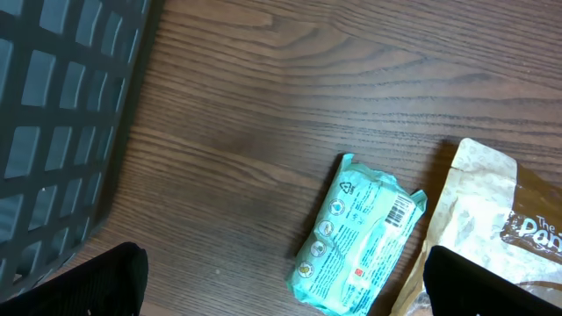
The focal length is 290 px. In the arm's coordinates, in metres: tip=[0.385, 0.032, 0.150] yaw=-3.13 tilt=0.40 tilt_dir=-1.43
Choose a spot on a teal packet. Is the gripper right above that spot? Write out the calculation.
Teal packet: at (370, 214)
Where the gripper would land: (291, 186)
Gap right in the image ~ 0.063 m
Gap up in the image ~ -0.018 m
Image right, in the arm's axes = (cos(yaw), sin(yaw)) = (cos(-3.13), sin(-3.13)) = (-1.000, -0.012)
Image up, in the arm's axes = (-sin(yaw), cos(yaw)) = (0.012, -1.000)
Move = gap right * image right + gap up * image up = 0.063 * (-1.000, -0.012) + (-0.018) * (0.012, -1.000) = (-0.063, 0.017) m
Goal = tip + move = (0.385, 0.032) + (-0.063, 0.017) = (0.322, 0.049) m
Distance to move = sqrt((-0.063)**2 + 0.017**2) = 0.065 m
Lined up (within 0.02 m)? 0.065 >= 0.02, so no
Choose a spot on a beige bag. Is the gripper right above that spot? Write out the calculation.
Beige bag: at (496, 219)
Where the gripper would land: (291, 186)
Gap right in the image ~ 0.145 m
Gap up in the image ~ -0.014 m
Image right, in the arm's axes = (cos(yaw), sin(yaw)) = (cos(-3.13), sin(-3.13)) = (-1.000, -0.012)
Image up, in the arm's axes = (-sin(yaw), cos(yaw)) = (0.012, -1.000)
Move = gap right * image right + gap up * image up = 0.145 * (-1.000, -0.012) + (-0.014) * (0.012, -1.000) = (-0.145, 0.012) m
Goal = tip + move = (0.385, 0.032) + (-0.145, 0.012) = (0.240, 0.044) m
Distance to move = sqrt((-0.145)**2 + 0.012**2) = 0.145 m
Lined up (within 0.02 m)? 0.145 >= 0.02, so no
